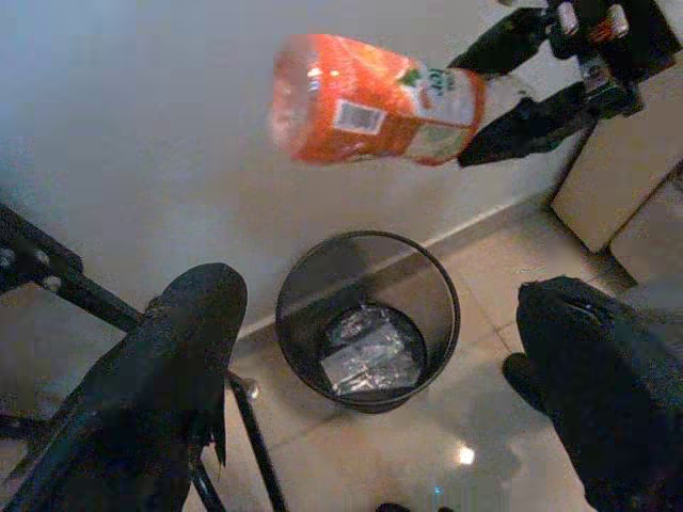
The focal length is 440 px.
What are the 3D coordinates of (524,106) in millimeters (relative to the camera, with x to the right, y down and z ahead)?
(98, -82, 238)

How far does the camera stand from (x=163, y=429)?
0.065m

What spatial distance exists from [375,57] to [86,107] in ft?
0.866

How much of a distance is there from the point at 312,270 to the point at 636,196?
1.823ft

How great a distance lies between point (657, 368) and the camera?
63 mm

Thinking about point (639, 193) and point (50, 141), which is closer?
point (50, 141)

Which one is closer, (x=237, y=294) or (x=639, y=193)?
(x=237, y=294)

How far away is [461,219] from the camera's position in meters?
0.869

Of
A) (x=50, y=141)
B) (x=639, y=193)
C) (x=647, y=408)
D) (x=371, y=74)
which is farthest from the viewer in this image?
(x=639, y=193)

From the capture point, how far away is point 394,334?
2.639 feet

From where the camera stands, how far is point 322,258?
0.699 meters

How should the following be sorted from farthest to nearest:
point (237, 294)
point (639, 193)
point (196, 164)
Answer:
point (639, 193)
point (196, 164)
point (237, 294)

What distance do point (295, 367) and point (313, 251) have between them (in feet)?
0.589

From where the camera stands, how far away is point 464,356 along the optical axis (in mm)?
841

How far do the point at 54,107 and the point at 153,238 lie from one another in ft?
0.616

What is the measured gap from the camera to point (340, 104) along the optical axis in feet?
0.609

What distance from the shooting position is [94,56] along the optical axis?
1.033 ft

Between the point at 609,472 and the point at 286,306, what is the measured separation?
0.632m

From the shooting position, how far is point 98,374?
0.062 metres

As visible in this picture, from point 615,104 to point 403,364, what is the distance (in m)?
0.628

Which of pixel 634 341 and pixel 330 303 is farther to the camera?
pixel 330 303

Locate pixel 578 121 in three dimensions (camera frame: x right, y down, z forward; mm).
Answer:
(122, -70, 225)

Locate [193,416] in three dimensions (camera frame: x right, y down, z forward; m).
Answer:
(-0.026, 0.027, 0.074)
